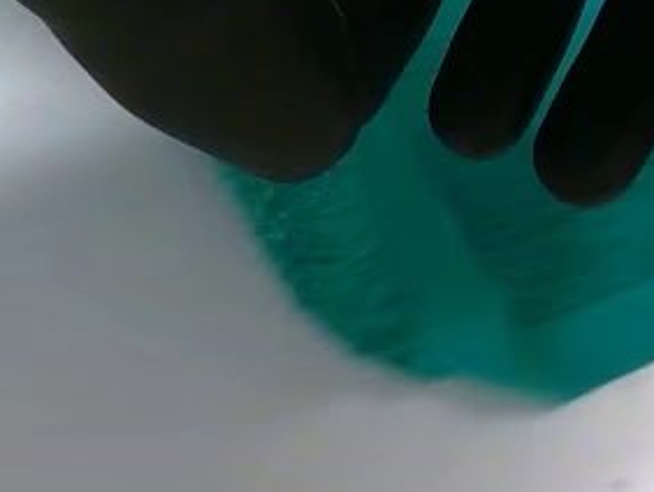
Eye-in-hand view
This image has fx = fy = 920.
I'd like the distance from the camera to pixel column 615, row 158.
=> 12.4 cm.
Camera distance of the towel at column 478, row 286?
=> 20.9 cm.
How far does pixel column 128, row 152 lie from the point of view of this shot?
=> 19.3 cm.
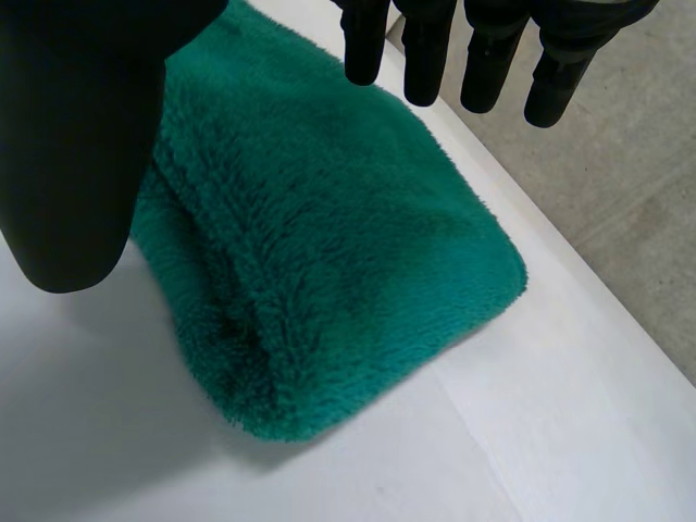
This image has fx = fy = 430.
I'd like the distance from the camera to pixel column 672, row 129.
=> 57.5 cm.
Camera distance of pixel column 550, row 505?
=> 18.7 cm.
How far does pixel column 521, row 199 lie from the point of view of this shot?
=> 63.5 cm.
